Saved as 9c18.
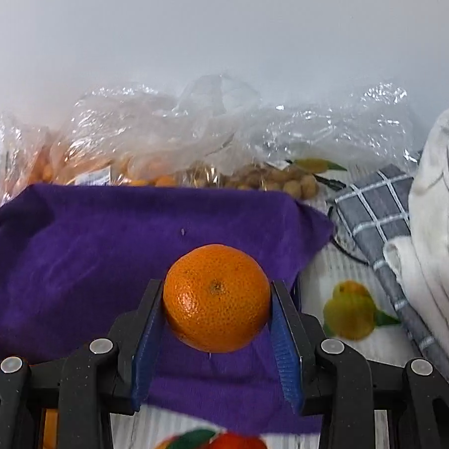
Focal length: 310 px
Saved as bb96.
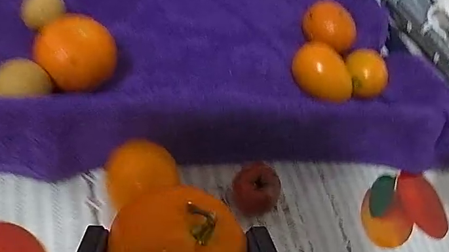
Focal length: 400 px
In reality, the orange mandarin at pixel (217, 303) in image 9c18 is 3.8 centimeters wide.
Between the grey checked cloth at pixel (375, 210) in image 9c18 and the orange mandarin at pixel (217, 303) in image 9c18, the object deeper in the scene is the grey checked cloth.
